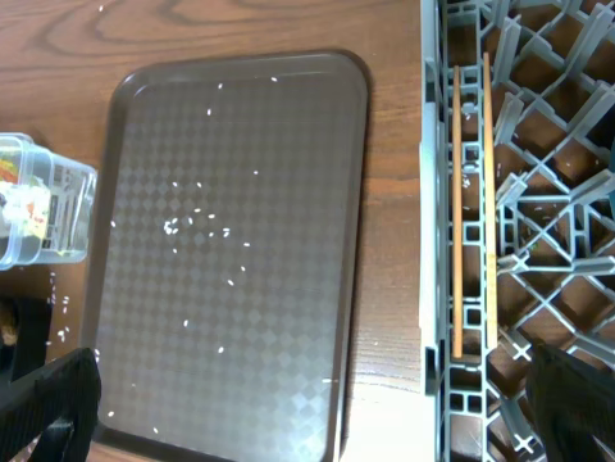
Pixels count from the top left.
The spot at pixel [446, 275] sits 31.5 cm from the camera.
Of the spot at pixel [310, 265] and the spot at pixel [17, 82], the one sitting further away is the spot at pixel [17, 82].
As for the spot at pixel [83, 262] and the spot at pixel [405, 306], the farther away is the spot at pixel [83, 262].
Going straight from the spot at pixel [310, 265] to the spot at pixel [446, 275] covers 12.8 cm.
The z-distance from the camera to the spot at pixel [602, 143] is 31.3 cm.
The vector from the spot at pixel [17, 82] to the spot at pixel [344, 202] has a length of 48.6 cm.
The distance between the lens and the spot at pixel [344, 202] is 38.7 cm.
